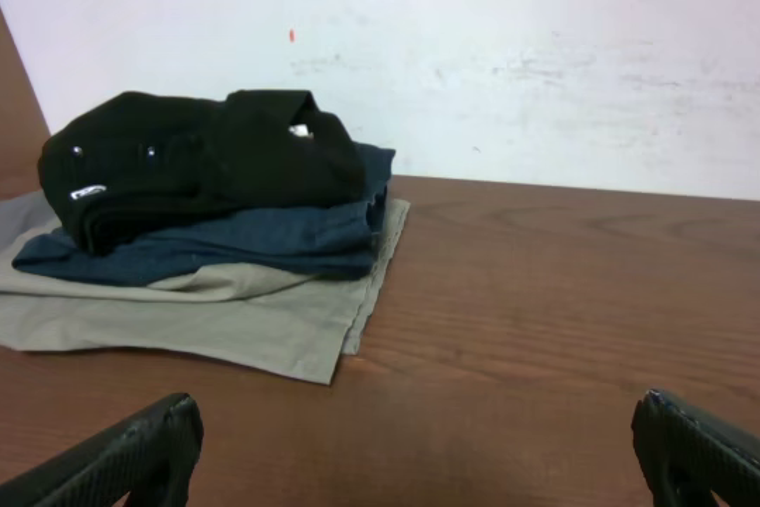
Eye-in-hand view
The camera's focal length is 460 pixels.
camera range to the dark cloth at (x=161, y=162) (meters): 0.35
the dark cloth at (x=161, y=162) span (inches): 9
